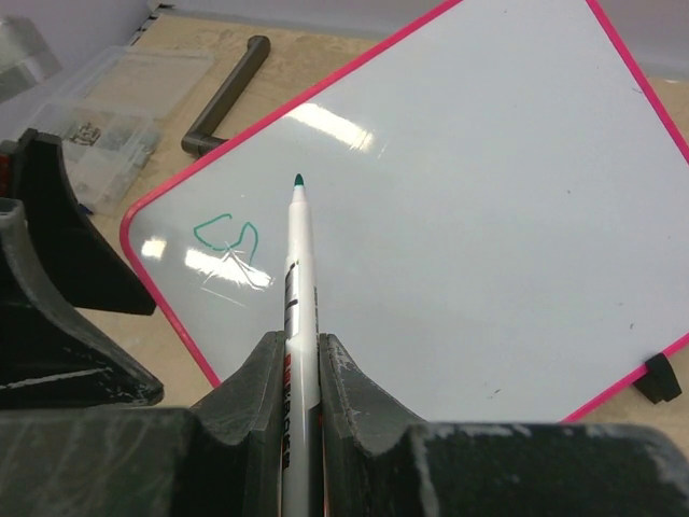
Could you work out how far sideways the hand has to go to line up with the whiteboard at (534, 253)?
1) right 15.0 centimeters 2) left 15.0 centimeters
1)
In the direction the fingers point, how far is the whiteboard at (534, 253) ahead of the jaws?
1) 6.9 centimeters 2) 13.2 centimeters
2)
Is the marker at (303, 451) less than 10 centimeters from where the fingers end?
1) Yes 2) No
1)
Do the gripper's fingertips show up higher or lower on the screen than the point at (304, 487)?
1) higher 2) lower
1)
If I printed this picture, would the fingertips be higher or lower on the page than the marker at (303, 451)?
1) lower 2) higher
2)
